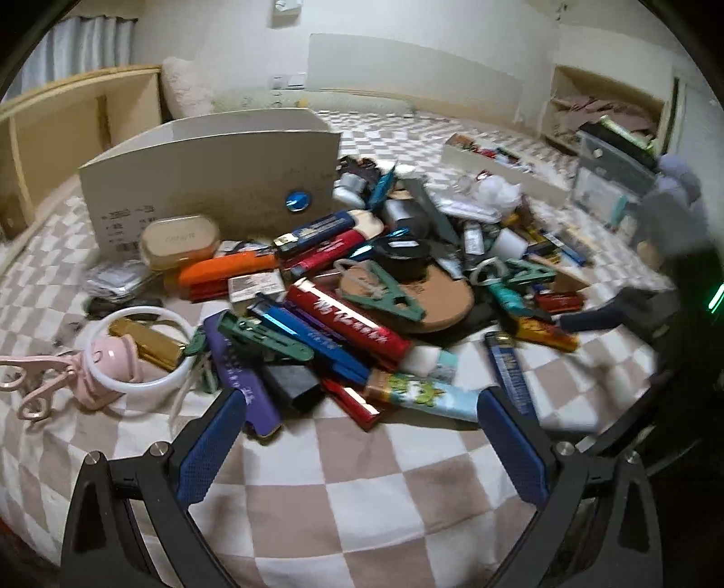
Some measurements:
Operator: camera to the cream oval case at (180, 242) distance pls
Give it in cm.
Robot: 18.5cm.
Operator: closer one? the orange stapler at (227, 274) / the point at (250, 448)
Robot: The point at (250, 448).
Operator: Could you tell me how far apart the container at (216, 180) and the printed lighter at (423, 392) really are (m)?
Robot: 0.229m.
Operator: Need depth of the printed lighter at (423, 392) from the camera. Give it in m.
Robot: 0.148m.
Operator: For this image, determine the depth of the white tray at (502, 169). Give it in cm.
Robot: 49.6cm.
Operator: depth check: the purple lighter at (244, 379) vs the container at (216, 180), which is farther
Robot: The container.
